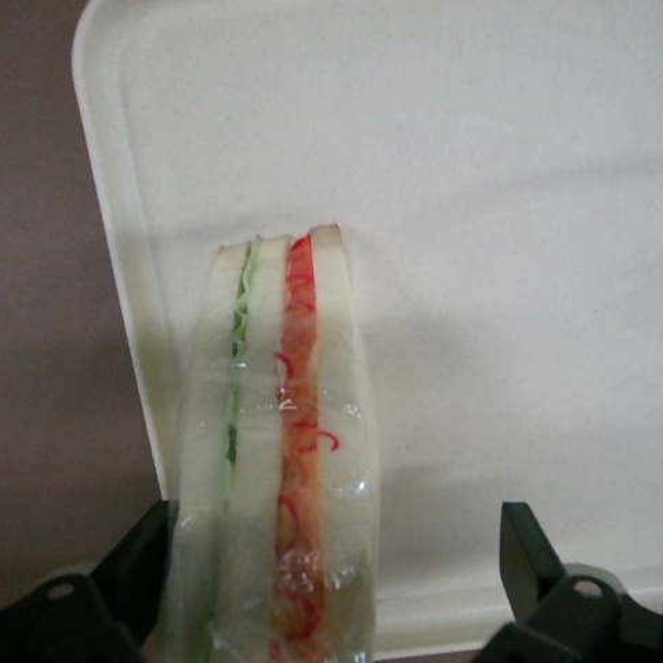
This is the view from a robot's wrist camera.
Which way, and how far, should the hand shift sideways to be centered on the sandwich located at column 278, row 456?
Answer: left 1.8 centimetres
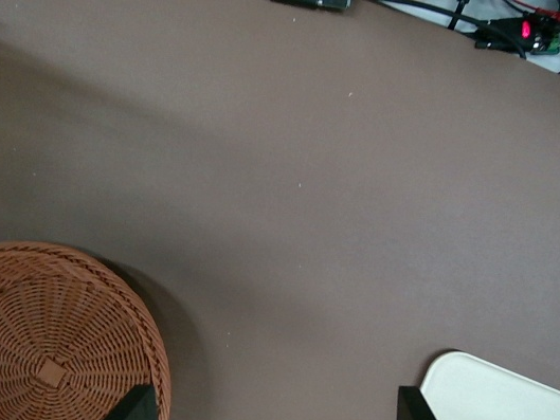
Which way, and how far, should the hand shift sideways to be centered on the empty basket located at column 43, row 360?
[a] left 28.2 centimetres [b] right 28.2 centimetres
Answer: [a]
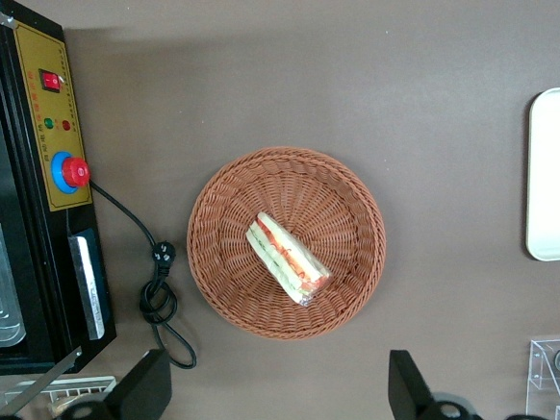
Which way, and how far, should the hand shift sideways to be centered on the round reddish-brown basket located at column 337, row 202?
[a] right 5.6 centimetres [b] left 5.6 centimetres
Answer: [a]
